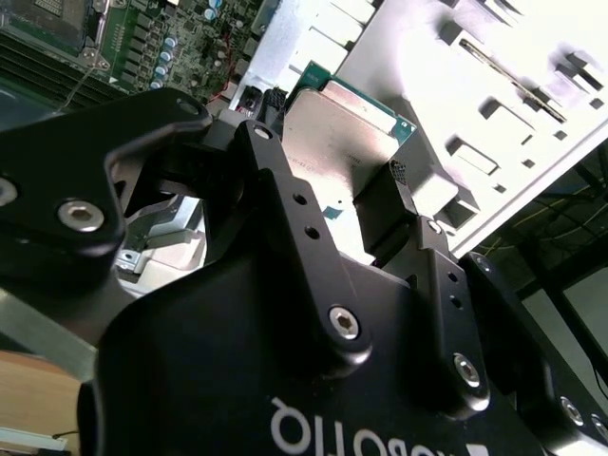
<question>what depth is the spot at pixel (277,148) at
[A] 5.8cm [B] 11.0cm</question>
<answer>B</answer>
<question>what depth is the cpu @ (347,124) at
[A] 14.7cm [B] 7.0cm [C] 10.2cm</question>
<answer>A</answer>
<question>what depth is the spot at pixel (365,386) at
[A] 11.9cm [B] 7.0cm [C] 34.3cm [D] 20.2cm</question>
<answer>B</answer>
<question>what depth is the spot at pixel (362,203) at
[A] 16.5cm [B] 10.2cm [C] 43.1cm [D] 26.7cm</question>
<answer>A</answer>
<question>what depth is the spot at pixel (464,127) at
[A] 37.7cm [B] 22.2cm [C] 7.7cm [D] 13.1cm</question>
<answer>A</answer>
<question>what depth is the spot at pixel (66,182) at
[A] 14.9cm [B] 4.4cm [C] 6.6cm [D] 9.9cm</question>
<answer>C</answer>
